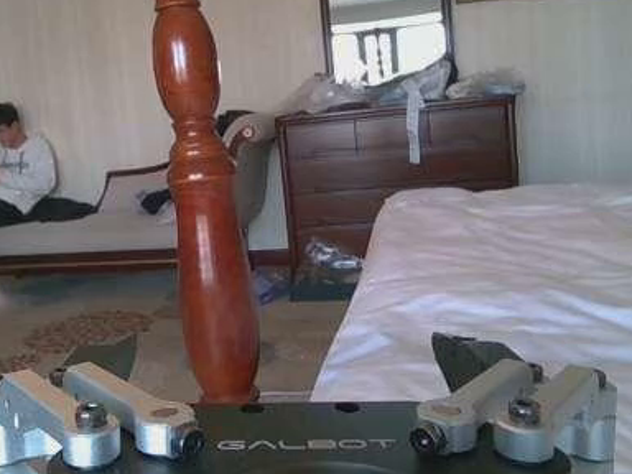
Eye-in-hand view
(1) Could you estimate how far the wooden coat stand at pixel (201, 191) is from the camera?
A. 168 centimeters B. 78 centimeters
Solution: B
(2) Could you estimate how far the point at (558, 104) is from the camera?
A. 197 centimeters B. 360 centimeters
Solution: B
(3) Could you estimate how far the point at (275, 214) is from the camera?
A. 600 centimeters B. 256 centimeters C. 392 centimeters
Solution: C
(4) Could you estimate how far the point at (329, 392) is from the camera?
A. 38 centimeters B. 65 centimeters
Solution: B
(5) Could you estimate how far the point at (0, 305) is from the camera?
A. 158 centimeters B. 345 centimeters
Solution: B
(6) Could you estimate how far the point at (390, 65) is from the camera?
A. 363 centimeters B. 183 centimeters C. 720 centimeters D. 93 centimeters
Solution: A
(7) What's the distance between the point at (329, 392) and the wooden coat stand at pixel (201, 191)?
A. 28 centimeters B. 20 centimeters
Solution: A
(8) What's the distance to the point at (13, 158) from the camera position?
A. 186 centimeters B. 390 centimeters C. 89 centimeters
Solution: B
